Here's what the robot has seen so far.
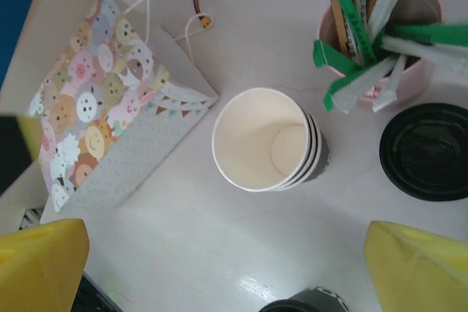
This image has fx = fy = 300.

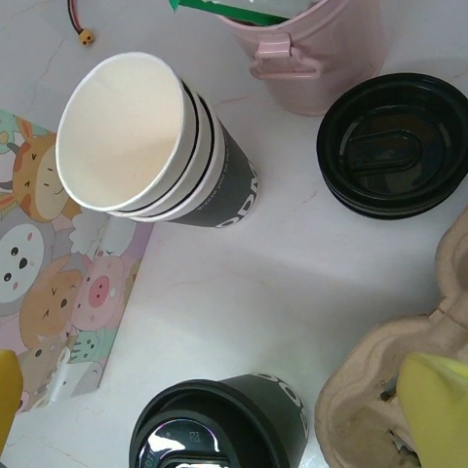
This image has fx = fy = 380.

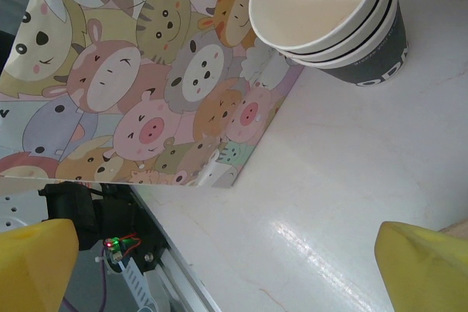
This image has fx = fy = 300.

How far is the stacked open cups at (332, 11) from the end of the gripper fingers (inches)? 8.5
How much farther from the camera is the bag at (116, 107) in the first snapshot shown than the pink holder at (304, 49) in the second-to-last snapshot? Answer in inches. 7.1
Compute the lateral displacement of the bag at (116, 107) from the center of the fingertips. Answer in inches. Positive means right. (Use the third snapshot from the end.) -5.6
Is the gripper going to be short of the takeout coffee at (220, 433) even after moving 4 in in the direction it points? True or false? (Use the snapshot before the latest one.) false
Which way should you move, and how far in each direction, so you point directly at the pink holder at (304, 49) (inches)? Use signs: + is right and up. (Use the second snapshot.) (2.1, 2.7)
